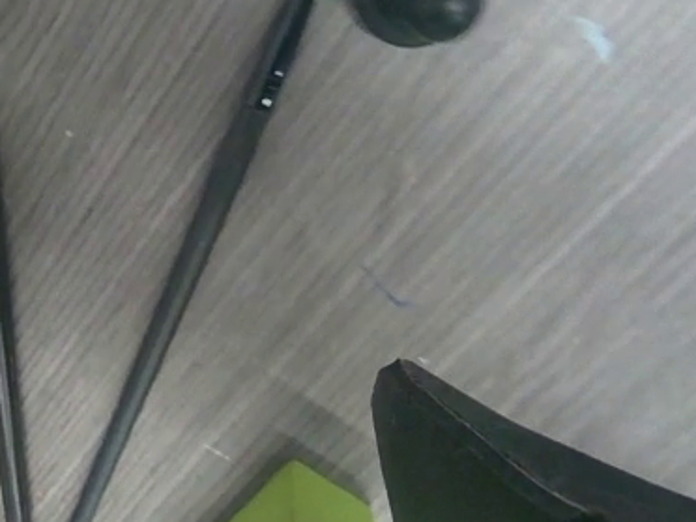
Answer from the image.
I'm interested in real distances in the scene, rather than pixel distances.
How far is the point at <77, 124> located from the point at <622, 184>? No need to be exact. about 104 mm
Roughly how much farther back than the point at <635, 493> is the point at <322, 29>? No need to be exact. about 56 mm
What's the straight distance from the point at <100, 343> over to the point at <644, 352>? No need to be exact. about 114 mm
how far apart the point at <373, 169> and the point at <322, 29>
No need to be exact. about 28 mm
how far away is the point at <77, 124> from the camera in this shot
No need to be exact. about 149 mm
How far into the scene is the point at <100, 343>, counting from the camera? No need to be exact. about 170 mm
